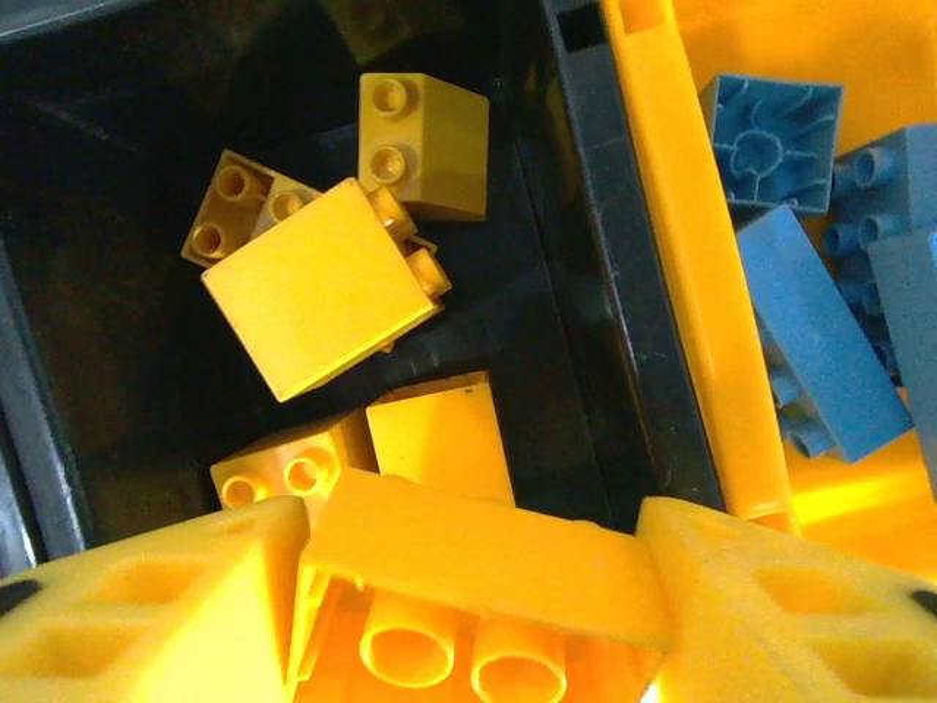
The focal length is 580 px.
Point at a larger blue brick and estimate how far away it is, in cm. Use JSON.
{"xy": [838, 402], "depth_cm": 13.6}
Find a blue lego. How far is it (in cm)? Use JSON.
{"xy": [772, 128], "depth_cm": 15.2}
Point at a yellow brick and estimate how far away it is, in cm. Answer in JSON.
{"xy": [425, 125], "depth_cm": 14.0}
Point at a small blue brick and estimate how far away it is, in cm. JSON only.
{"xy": [905, 259], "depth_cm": 11.9}
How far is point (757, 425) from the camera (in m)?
0.09
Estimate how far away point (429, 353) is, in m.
0.17
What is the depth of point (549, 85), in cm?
10.1
